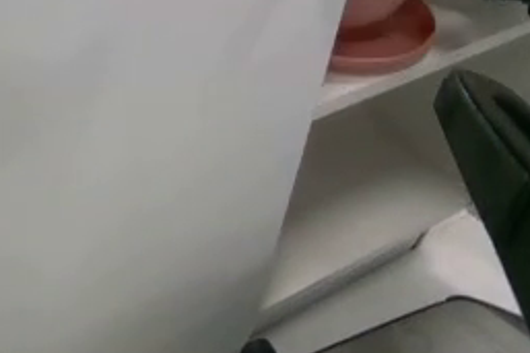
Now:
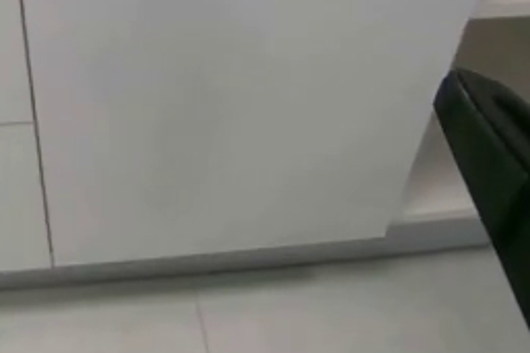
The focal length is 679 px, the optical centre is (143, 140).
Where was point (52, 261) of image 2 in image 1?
out of view
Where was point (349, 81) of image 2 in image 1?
[199, 238]
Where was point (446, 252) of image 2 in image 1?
[298, 315]
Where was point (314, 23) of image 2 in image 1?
[152, 200]
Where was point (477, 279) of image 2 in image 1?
[334, 337]
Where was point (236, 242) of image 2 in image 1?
out of view
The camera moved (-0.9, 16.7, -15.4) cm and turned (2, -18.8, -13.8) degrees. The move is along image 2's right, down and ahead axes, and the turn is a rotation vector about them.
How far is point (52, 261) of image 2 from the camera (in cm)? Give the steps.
In image 1: out of view, so can't triangulate
Depth by eye: about 71.7 cm
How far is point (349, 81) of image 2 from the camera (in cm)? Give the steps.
In image 1: (199, 238)
Lens distortion: small
With the camera's turn undone = (199, 238) rotated by (-2, 18.8, 13.8) degrees = (406, 311)
Shift in y = 311 - 81 = 230 px
Pixels from centre = 311 - 140 = 171 px
Depth = (focal length * move down - pixels from centre * move ahead) / shift = (679 * 16.7 - 171 * (-15.4)) / 230 = (11339.3 - (-2633.4)) / 230 = 13972.7 / 230 = 60.8 cm
